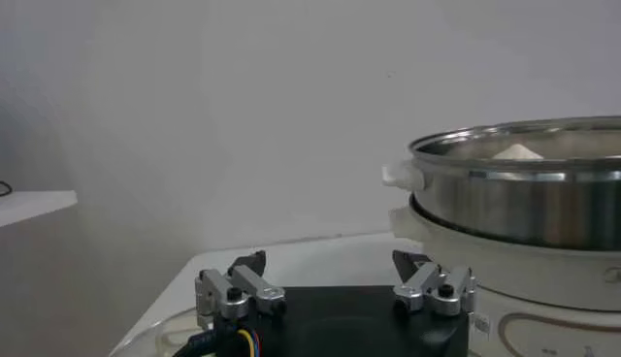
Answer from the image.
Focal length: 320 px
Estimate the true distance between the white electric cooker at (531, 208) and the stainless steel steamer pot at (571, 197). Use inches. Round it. ~1 inch
